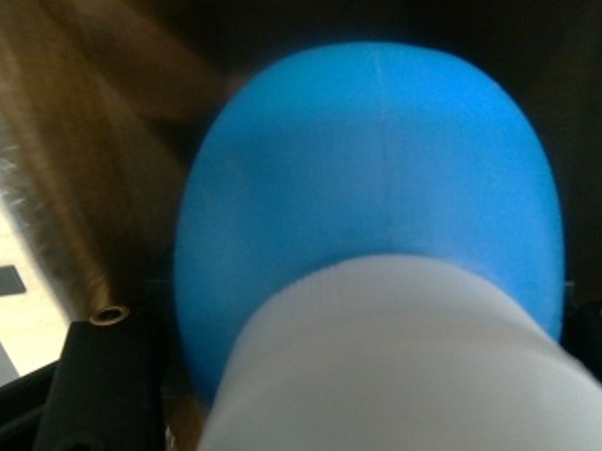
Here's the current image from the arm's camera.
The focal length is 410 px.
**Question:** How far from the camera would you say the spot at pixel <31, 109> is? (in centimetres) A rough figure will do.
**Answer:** 6 cm

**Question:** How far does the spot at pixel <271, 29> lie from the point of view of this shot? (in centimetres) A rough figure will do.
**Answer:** 19 cm

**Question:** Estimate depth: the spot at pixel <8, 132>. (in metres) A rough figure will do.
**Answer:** 0.05 m

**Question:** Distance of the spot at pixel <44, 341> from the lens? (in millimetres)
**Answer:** 292 mm

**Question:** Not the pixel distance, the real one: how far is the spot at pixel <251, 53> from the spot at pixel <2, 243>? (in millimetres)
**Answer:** 204 mm

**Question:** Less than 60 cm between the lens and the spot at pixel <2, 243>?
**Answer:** yes

